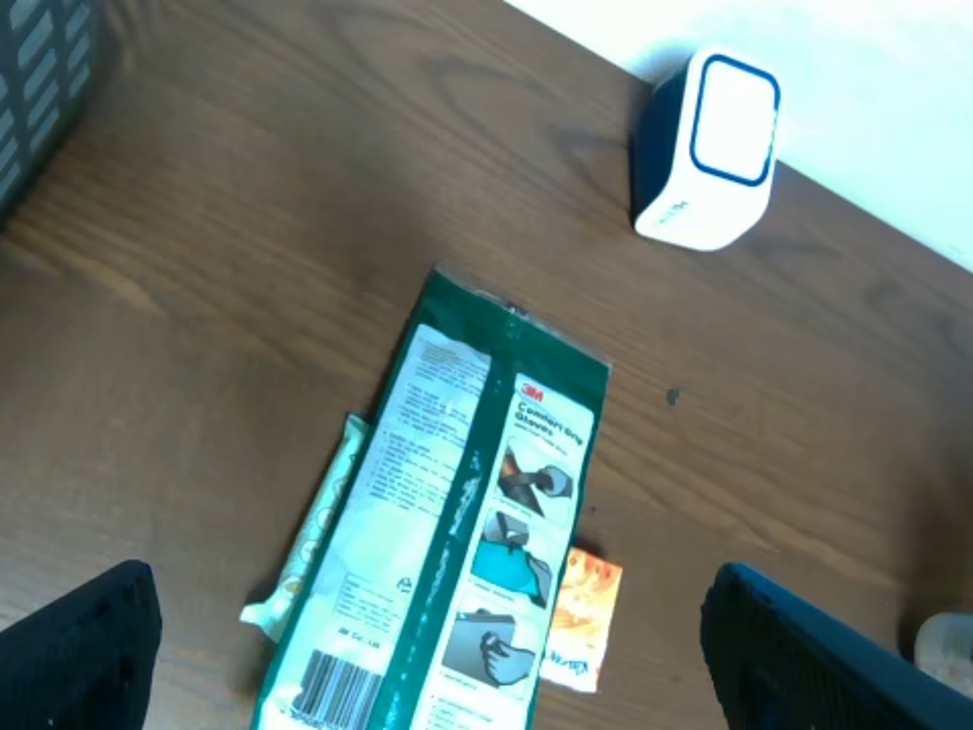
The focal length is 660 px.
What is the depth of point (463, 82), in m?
0.49
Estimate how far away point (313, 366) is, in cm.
39.2
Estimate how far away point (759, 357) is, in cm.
52.3
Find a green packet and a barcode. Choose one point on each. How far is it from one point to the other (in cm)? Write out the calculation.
Green packet: pixel (410, 649), depth: about 32.4 cm
Barcode: pixel (337, 686), depth: about 30.8 cm
Gap in the image plane: about 3.5 cm
Depth gap = 32.4 - 30.8 = 1.6 cm
Distance = sqrt(gap in the image plane^2 + depth gap^2) = sqrt(3.5^2 + 1.6^2) = 3.8 cm
